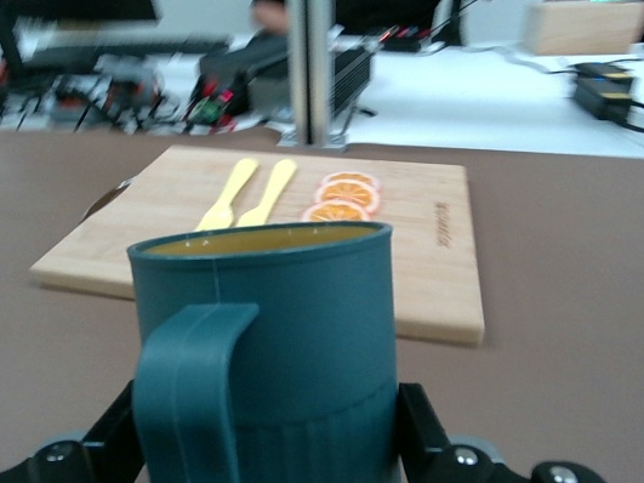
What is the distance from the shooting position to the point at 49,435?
249mm

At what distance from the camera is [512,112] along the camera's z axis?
0.695 meters

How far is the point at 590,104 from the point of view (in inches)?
27.06

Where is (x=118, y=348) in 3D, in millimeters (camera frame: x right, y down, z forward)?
(-133, 70, 301)

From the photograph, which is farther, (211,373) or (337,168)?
(337,168)

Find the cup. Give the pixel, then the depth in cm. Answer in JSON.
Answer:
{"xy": [278, 342], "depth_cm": 10.7}

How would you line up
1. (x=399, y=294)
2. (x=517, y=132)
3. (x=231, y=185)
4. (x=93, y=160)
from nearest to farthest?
(x=399, y=294) < (x=231, y=185) < (x=93, y=160) < (x=517, y=132)

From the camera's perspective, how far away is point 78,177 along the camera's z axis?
0.517 m

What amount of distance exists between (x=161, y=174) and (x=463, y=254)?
31.0cm

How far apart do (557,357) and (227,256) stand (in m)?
0.259

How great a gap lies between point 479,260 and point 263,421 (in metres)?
0.302

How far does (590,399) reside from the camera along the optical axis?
10.49 inches

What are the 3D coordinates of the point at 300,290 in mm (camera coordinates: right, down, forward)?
(-5, 11, 107)

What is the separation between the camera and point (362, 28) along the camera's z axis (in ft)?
4.693

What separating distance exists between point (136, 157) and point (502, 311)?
0.445 metres

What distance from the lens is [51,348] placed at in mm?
301

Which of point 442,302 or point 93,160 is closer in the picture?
point 442,302

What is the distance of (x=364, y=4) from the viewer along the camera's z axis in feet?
4.589
